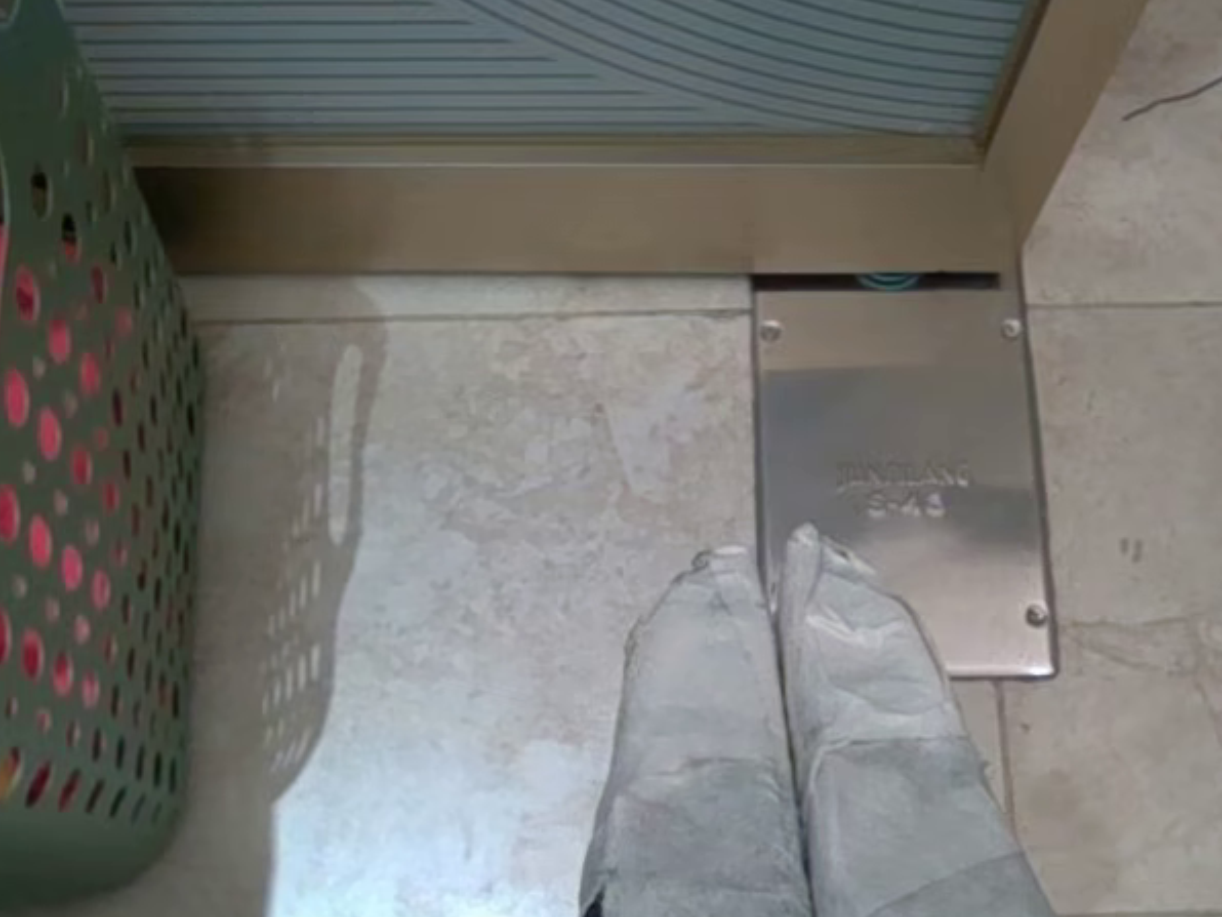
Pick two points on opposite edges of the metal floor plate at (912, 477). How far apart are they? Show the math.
Real span ≈ 15.6 cm
Opposite edges: (755, 480), (1042, 475)
Span in the image = √((1042 - 755)² + (480 - 475)²) = 287 px
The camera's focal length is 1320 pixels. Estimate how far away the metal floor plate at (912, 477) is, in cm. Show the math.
Distance from the camera = focal length · real span / span in the image = 1320 · 15.6 / 287 = 71.7 cm
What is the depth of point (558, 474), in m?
0.720
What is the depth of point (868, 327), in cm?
73.3
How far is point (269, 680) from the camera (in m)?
0.693
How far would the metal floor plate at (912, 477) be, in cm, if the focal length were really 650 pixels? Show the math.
Distance from the camera = focal length · real span / span in the image = 650 · 15.6 / 287 = 35.3 cm
